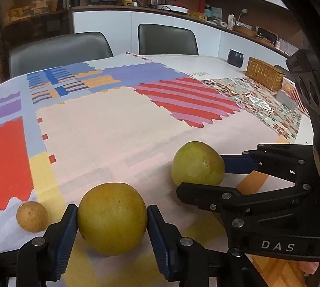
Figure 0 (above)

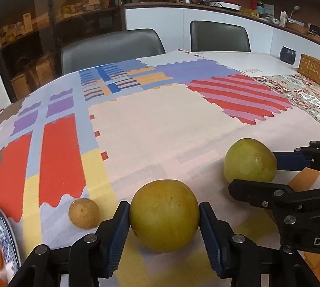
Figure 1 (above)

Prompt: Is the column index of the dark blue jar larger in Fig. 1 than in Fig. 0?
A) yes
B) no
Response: A

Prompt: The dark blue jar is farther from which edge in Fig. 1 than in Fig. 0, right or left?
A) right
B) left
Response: B

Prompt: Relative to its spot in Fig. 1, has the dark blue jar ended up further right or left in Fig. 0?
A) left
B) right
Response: A

